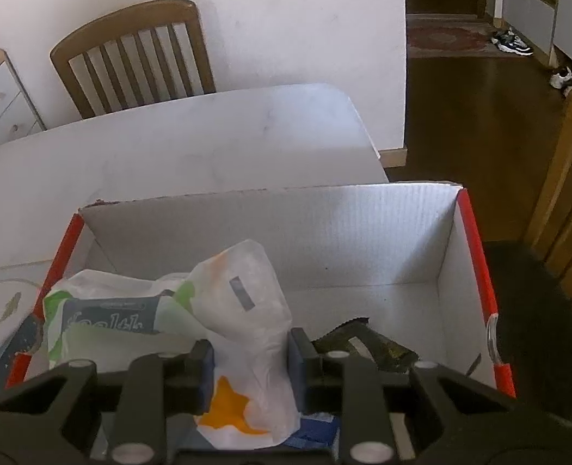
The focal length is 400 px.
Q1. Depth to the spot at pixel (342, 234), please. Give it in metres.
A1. Roughly 0.295 m from the viewpoint.

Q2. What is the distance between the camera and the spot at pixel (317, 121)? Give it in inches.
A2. Around 19.6 in.

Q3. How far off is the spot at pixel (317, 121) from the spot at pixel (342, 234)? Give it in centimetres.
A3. I'd say 24.8 cm.

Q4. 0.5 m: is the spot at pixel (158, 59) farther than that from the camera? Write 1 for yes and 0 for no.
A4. 1

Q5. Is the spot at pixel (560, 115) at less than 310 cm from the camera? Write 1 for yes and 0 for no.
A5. 1

